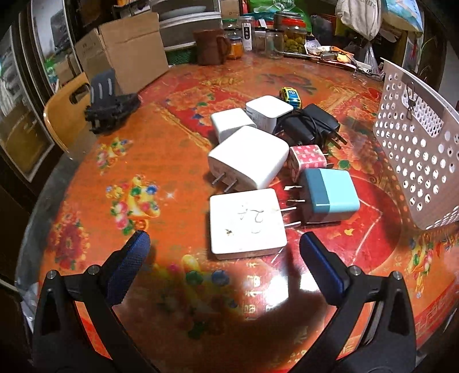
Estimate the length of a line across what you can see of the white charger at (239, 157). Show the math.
Real size ≈ 6.0 cm
Edges: (219, 144), (273, 178)
Size in pixels = √((273 − 219)² + (178 − 144)²) = 64 px
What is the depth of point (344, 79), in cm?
38.6
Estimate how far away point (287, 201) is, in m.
0.17
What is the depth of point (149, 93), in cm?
37.3
